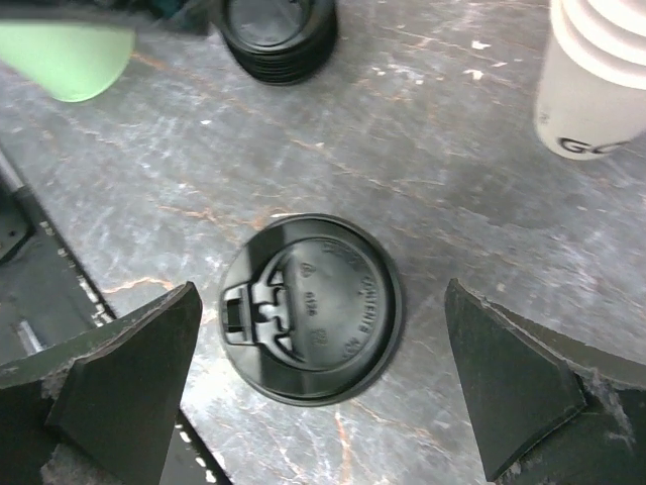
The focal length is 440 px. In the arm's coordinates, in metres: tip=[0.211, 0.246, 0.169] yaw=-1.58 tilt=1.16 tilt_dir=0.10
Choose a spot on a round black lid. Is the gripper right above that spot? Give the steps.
Round black lid: pixel (311, 292)
Going straight down, the gripper lands at: (346, 307)
Error right in the image ≈ -0.016 m
Error up in the image ≈ 0.007 m
Image right, in the arm's axes = (cos(yaw), sin(yaw)) = (cos(-1.58), sin(-1.58)) = (-0.009, -1.000)
Image up, in the arm's axes = (-sin(yaw), cos(yaw)) = (1.000, -0.009)
Move = error right × image right + error up × image up = -0.016 × (-0.009, -1.000) + 0.007 × (1.000, -0.009) = (0.007, 0.016) m
New position = tip + move = (0.211, 0.246) + (0.007, 0.016) = (0.218, 0.262) m
Length of the move = √(0.007² + 0.016²) = 0.017 m
Lined up (within 0.02 m)? 0.017 < 0.02, so yes
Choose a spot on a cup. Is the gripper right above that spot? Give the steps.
Cup: pixel (71, 56)
Going straight down, the gripper lands at: (346, 307)
Error right in the image ≈ -0.247 m
Error up in the image ≈ 0.225 m
Image right, in the arm's axes = (cos(yaw), sin(yaw)) = (cos(-1.58), sin(-1.58)) = (-0.009, -1.000)
Image up, in the arm's axes = (-sin(yaw), cos(yaw)) = (1.000, -0.009)
Move = error right × image right + error up × image up = -0.247 × (-0.009, -1.000) + 0.225 × (1.000, -0.009) = (0.227, 0.245) m
New position = tip + move = (0.211, 0.246) + (0.227, 0.245) = (0.438, 0.491) m
Length of the move = √(0.227² + 0.245²) = 0.334 m
Lined up (within 0.02 m)? 0.334 ≥ 0.02, so no
